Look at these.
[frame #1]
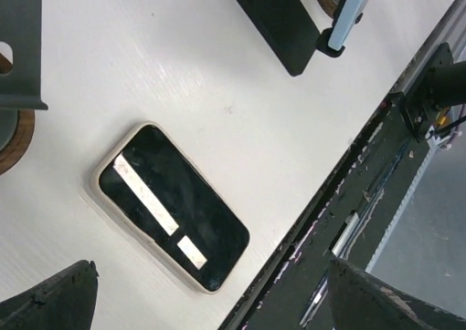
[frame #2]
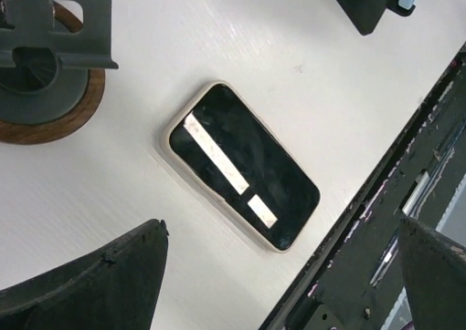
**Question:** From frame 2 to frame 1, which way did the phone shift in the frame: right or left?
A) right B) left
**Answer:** B) left

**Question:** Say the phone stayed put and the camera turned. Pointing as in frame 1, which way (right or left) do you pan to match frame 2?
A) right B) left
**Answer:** B) left

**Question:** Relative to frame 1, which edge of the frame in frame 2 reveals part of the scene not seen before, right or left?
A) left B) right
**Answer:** A) left

